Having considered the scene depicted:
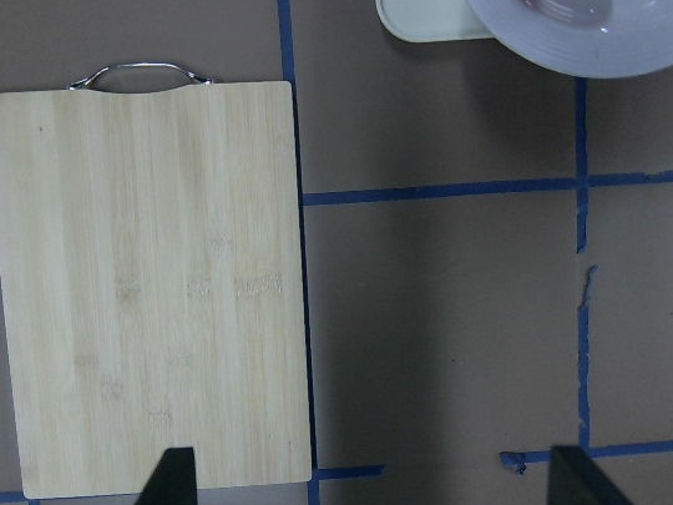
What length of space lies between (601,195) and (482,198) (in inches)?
3.89

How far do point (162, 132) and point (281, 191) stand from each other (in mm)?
105

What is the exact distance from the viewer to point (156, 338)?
0.475 metres

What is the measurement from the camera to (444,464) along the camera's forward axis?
50.7cm

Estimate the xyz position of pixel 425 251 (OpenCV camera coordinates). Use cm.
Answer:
(7.5, -0.1, 48.6)

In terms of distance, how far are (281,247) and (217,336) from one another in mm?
91

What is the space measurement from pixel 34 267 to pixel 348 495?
0.327 metres

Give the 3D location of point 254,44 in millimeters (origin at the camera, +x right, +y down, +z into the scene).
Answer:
(-65, -167, 462)

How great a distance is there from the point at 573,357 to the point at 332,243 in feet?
0.755

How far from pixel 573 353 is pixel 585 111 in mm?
204

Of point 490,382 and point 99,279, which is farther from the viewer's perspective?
point 490,382

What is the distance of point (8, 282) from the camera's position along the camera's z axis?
46.4 cm

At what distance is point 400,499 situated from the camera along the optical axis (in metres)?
0.508

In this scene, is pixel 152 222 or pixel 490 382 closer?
pixel 152 222

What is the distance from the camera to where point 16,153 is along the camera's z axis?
1.493 ft

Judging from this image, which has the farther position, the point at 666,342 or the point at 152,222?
the point at 666,342

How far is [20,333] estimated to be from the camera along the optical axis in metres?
0.469

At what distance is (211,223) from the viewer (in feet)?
1.537

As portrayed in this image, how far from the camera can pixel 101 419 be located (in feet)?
1.570

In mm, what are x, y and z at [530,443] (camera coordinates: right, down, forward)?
(169, 167, 509)

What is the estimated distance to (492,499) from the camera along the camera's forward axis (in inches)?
20.19
